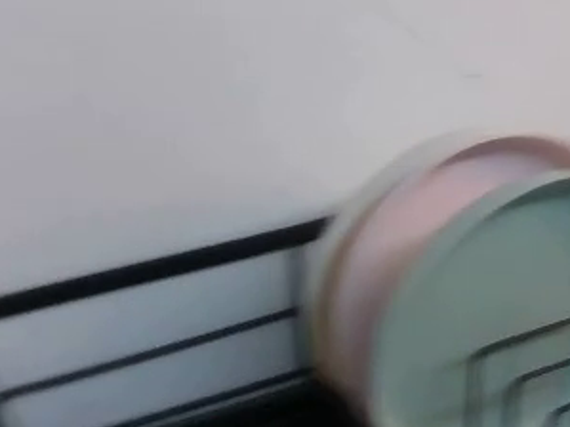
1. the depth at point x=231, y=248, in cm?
58.0cm
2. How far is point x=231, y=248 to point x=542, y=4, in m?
0.207m
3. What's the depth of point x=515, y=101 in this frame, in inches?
24.8in
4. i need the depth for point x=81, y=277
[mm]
547mm
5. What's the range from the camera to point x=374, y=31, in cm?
57.1cm
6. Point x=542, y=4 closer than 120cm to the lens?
Yep
